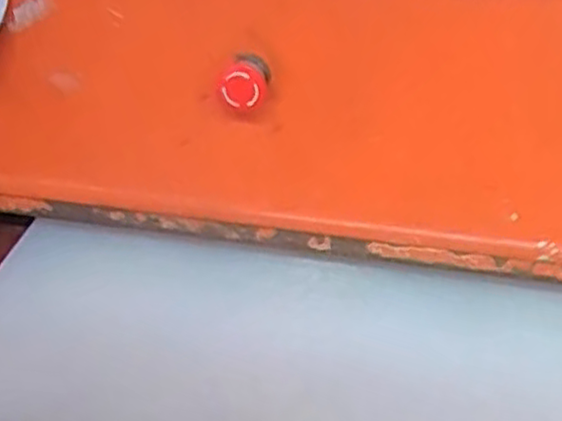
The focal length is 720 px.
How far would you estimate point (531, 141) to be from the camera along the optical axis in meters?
0.56

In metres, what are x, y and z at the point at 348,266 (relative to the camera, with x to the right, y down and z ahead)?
(0.060, 0.050, 0.649)

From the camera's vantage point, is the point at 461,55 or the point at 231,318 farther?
the point at 231,318

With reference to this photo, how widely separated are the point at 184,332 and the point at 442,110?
0.963ft

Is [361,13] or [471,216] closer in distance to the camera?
[361,13]

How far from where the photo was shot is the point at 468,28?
523 millimetres

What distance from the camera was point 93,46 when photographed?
60.5 centimetres

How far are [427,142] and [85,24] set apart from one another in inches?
11.18

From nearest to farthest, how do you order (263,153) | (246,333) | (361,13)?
(361,13) → (263,153) → (246,333)

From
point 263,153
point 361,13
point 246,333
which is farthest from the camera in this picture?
point 246,333

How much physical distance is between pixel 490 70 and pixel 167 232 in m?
0.31

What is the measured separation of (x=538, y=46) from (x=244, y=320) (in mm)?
334

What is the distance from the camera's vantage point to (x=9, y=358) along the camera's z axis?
0.62m

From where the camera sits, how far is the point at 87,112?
0.64 meters

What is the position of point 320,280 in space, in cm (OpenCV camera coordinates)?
(3.6, 6.3, 65.1)

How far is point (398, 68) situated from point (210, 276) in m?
0.24

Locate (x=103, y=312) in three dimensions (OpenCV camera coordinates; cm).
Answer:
(-15.7, 9.0, 63.8)

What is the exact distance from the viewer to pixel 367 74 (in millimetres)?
545

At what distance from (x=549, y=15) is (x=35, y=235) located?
477 mm

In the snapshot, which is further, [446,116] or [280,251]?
[280,251]

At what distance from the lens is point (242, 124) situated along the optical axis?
1.879 ft

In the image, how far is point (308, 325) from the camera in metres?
0.65

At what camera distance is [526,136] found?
555 millimetres
